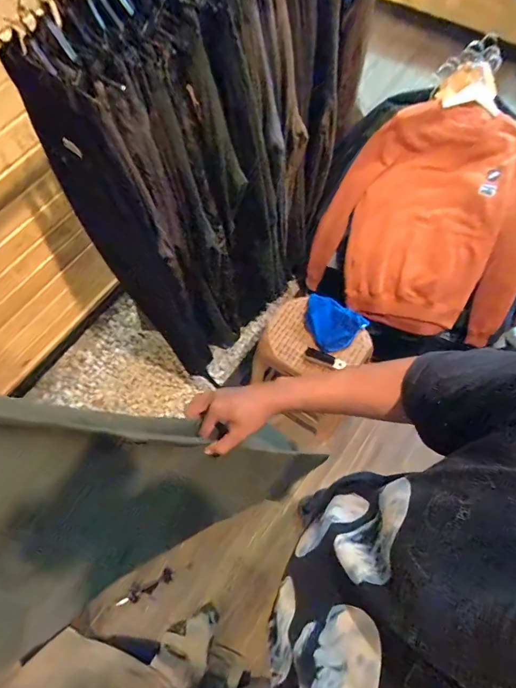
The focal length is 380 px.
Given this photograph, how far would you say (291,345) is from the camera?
116.9cm

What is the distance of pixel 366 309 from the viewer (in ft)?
4.23

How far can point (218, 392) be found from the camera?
1.868ft

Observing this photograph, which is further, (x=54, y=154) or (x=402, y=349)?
(x=402, y=349)

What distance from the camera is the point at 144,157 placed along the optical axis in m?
0.73

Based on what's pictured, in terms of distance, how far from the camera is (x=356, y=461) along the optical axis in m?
1.48

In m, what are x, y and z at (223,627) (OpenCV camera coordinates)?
(-0.118, 0.975, 1.252)

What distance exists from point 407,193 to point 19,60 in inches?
39.78

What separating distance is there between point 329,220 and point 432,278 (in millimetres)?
430

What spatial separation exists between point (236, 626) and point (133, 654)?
34.3 cm

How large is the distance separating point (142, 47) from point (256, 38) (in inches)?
10.86

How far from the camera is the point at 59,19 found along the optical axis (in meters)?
0.66

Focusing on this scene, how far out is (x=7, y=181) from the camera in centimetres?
106.5

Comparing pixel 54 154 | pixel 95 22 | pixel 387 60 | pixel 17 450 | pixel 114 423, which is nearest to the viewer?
pixel 17 450

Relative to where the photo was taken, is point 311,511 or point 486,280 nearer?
point 486,280

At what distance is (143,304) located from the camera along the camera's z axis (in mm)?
1109

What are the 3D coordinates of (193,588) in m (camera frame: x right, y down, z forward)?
(-0.226, 0.864, 1.298)

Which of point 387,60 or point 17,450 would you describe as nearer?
point 17,450

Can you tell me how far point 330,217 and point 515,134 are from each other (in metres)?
0.58

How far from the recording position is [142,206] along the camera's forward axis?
2.495 feet

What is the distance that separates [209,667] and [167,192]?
1.42 m

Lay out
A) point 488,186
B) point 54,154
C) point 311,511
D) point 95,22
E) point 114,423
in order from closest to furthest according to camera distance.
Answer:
point 114,423
point 95,22
point 54,154
point 488,186
point 311,511

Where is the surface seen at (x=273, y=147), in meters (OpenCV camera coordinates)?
(0.040, -0.473, 0.961)
